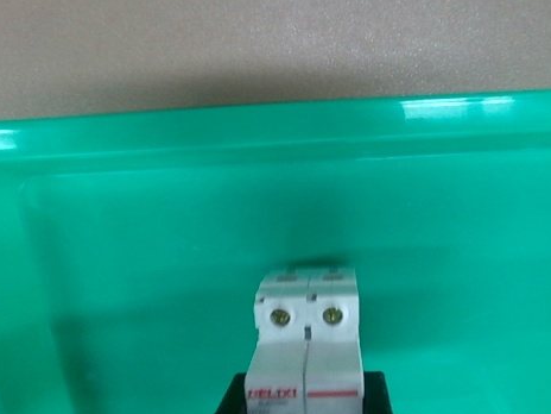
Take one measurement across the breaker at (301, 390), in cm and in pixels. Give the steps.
Real size ~ 3.7 cm
Opposite edges: (245, 390), (363, 390)
Size in the image = 363 - 245 = 118 px
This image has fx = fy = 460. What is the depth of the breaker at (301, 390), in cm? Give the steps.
Depth = focal length * real size / size in the image = 460 * 3.7 / 118 = 14.4 cm
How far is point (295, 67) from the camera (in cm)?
18.1
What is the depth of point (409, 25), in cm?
17.6
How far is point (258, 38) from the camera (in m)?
0.177
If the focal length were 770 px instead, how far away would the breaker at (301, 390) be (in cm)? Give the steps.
Depth = focal length * real size / size in the image = 770 * 3.7 / 118 = 24.1 cm
